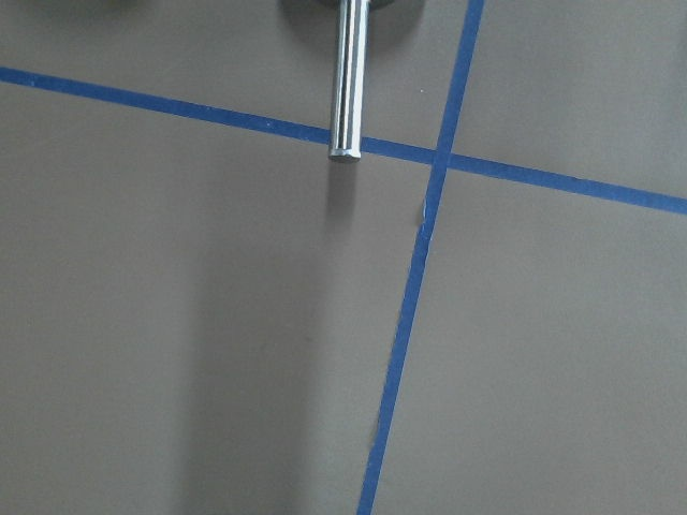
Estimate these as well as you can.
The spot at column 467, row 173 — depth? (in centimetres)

33.0cm

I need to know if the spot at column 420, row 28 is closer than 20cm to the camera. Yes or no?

no

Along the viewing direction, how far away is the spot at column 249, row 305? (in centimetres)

34.5cm

